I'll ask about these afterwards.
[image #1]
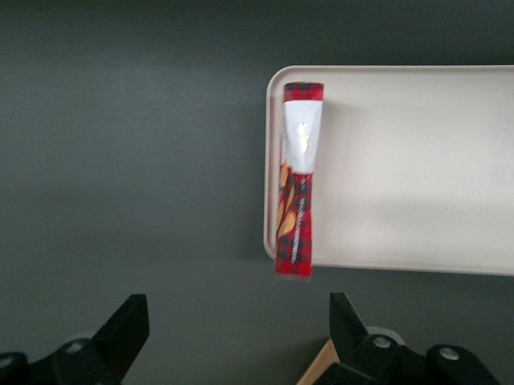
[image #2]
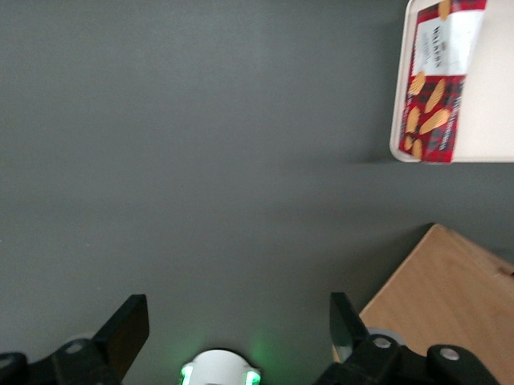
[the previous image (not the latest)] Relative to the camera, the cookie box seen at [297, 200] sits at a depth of 324 millimeters.
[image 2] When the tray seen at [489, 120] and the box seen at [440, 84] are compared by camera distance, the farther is the tray.
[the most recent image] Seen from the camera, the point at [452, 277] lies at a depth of 476 millimeters.
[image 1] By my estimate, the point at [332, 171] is 417 millimeters from the camera.
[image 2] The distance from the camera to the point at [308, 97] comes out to 521 millimeters.
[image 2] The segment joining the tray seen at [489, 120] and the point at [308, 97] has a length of 296 millimeters.
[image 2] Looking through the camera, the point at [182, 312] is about 712 millimeters away.
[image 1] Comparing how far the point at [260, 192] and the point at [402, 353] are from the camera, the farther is the point at [260, 192].
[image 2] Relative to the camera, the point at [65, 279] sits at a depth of 710 millimeters.
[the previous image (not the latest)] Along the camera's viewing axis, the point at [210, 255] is 461 millimeters out.
